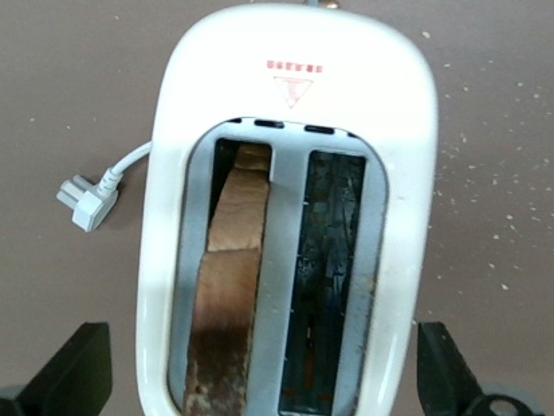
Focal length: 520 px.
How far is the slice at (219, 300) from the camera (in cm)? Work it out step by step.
Actual span ≈ 1.9 cm
Opposite edges: (195, 298), (254, 305)
Span in the image = √((254 - 195)² + (305 - 298)²) = 59 px
Distance from the camera = focal length × actual span / span in the image = 520 × 1.9 / 59 = 16.7 cm
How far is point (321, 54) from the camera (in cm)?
21.9
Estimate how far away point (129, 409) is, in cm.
42.0
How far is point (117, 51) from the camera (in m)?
0.386
